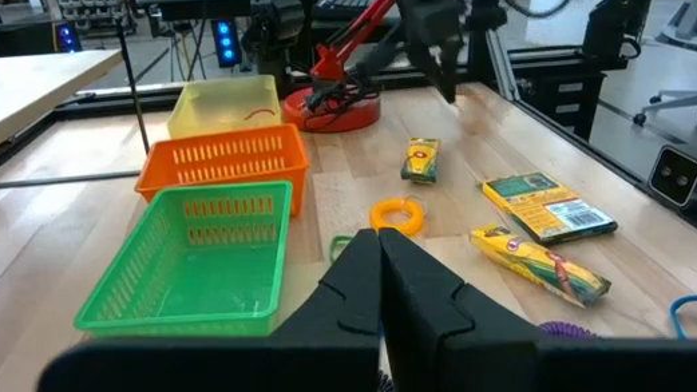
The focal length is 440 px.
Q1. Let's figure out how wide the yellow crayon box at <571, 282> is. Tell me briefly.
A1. 1.0 in or so.

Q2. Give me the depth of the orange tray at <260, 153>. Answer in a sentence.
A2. It's about 18.9 in away.

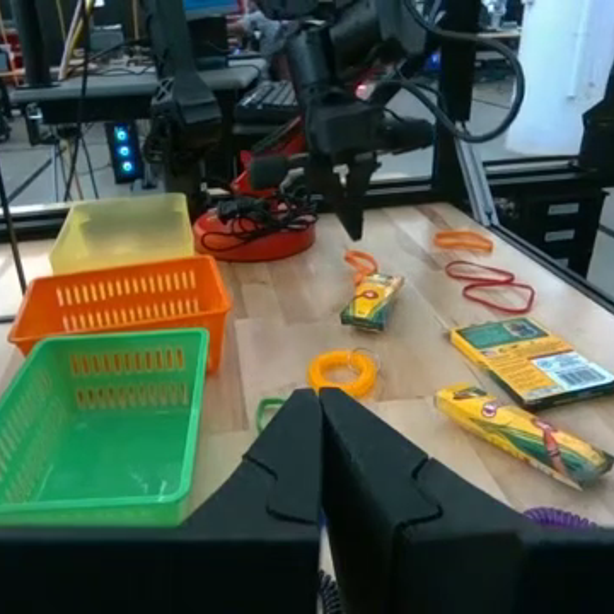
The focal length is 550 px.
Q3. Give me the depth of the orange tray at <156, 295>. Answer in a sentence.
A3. It's about 18.8 in away.

